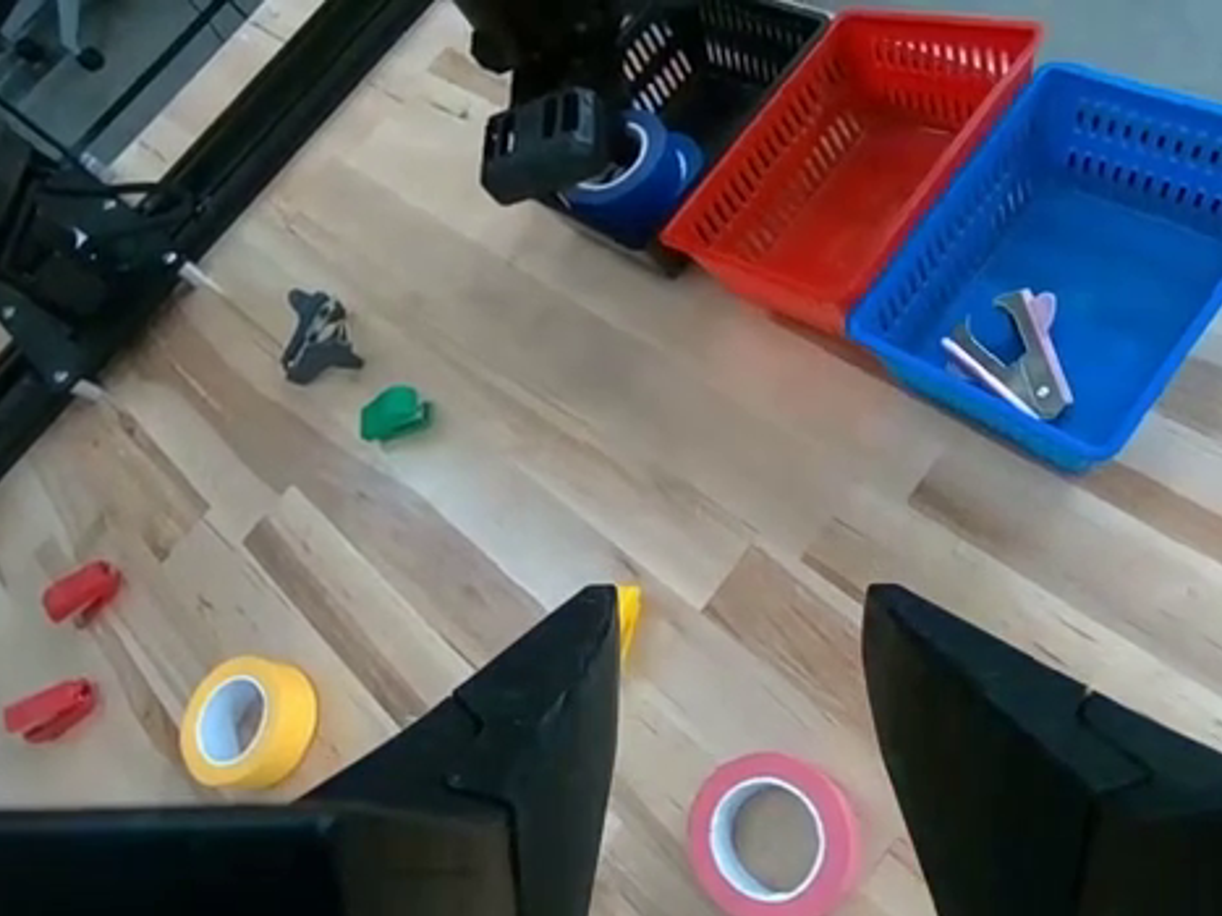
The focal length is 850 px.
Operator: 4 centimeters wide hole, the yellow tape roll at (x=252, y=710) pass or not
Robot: No
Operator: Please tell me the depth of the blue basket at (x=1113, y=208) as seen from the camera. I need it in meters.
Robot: Around 0.382 meters
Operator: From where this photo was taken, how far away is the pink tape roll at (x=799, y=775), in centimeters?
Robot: Around 31.8 centimeters
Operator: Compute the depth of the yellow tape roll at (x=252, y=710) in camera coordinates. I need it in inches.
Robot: Around 17.0 inches
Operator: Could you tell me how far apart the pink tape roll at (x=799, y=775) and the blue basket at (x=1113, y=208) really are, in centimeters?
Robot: Around 28.7 centimeters
